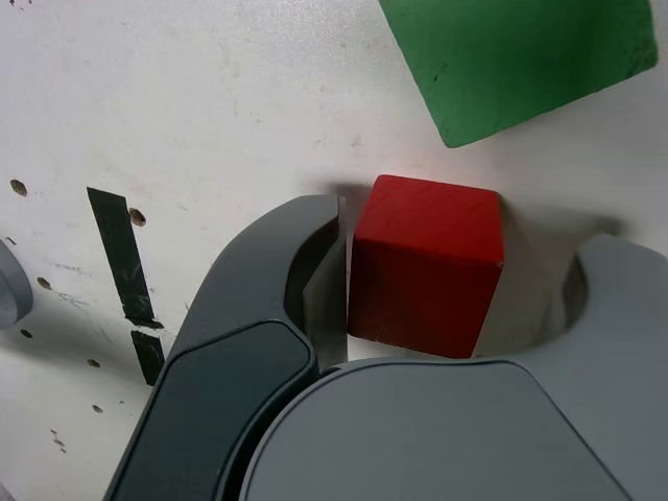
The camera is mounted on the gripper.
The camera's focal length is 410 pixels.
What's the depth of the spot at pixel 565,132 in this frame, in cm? 11.6 cm or so.
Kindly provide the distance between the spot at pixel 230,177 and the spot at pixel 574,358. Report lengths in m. Approximately 0.128 m.
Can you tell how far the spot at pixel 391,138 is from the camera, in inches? Around 5.1 in.
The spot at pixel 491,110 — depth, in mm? It's about 82 mm away.
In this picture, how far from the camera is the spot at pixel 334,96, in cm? 12.7 cm, roughly.
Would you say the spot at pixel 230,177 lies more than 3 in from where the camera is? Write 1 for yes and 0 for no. 1
